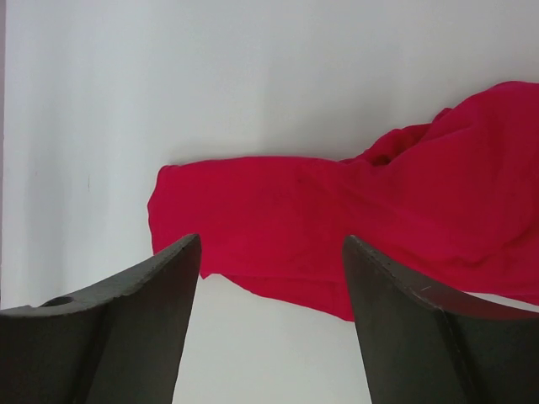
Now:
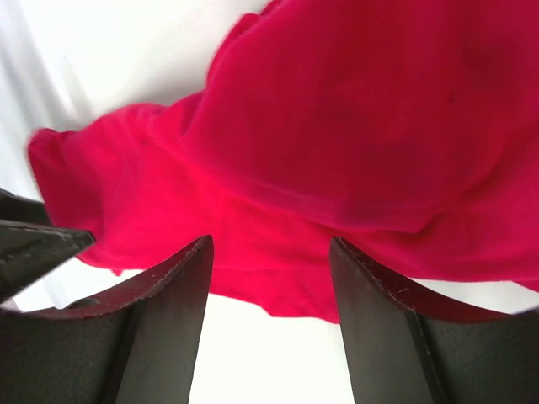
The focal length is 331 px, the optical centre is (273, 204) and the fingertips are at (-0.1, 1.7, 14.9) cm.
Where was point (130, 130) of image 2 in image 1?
[288, 170]
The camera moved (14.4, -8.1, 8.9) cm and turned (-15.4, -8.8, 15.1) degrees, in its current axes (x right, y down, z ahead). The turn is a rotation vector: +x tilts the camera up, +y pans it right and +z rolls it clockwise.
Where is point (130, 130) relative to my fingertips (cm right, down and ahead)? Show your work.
Same point in image 1: (288, 170)
Lens distortion: small
With the camera's turn undone = (288, 170) rotated by (15.4, 8.8, -15.1) degrees = (320, 64)
Shift in x = 320 - 130 = 190 px
Pixels from centre = 320 - 273 = 47 px
Depth = (focal length × move right - pixels from centre × move ahead) / shift = (331 × 14.4 - 47 × 8.9) / 190 = (4766.4 - 418.3) / 190 = 4348.1 / 190 = 22.9 cm
Right of the camera = (x - centre x) × depth / focal length = (130 - 273) × 22.9 / 331 = -9.9 cm
Down from the camera = (y - centre y) × depth / focal length = (130 - 204) × 22.9 / 331 = -5.1 cm
From the fingertips = (right, down, depth) - fingertips = (-9.9, -5.1, 22.9) - (-0.1, 1.7, 14.9) = (-9.8, -6.8, 8.0) cm
Between the fingers? no
